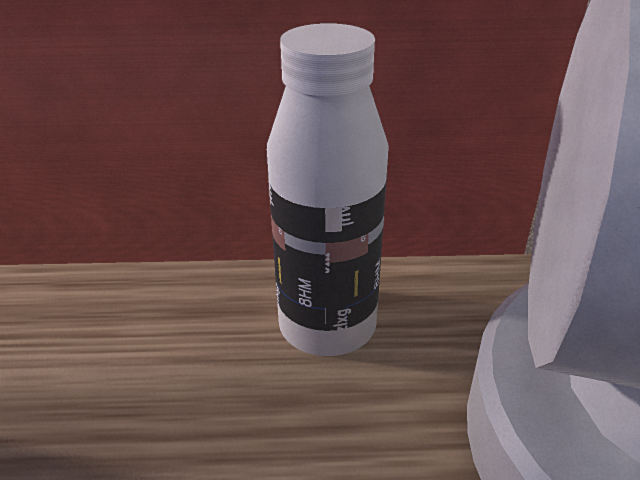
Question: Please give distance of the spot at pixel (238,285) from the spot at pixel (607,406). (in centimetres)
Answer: 16.7 centimetres

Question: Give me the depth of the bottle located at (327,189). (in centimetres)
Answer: 19.8 centimetres

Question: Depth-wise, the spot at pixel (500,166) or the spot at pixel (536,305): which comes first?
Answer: The spot at pixel (536,305)

